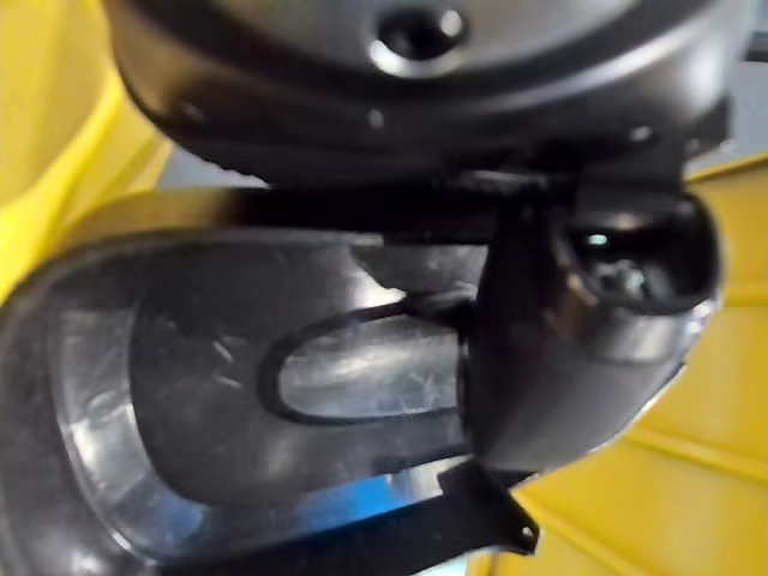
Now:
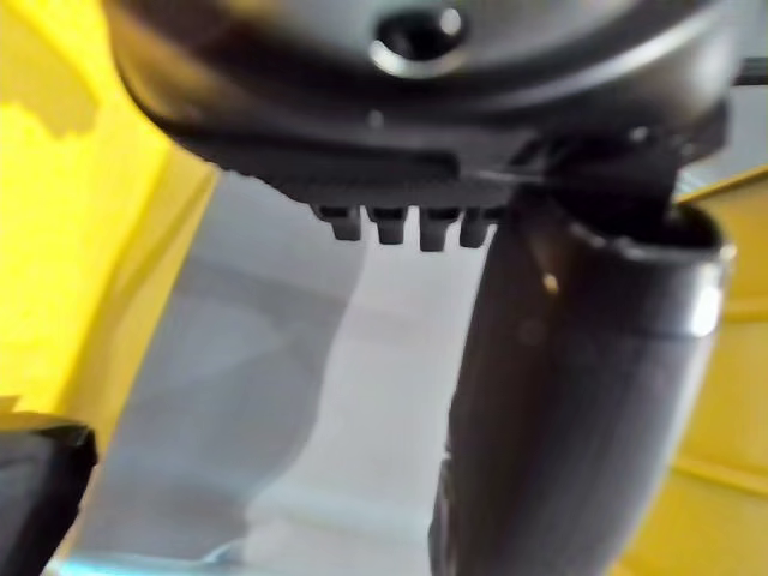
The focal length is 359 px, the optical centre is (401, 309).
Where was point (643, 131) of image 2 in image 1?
on the gripper
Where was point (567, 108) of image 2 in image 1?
on the gripper
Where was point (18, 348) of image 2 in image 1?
out of view
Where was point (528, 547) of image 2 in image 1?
on the gripper
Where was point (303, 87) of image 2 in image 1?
on the gripper
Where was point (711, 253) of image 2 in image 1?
on the gripper
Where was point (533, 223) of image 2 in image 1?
on the gripper
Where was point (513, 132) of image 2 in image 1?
on the gripper
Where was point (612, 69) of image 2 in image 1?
on the gripper
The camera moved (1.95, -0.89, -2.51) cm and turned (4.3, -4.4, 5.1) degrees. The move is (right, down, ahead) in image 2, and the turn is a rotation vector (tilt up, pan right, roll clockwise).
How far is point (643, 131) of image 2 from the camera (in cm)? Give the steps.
In image 1: it moves with the camera, so can't triangulate
Estimated depth ~ 4.6 cm
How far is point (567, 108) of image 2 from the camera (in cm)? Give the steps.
In image 1: it moves with the camera, so can't triangulate
Estimated depth ~ 4.3 cm
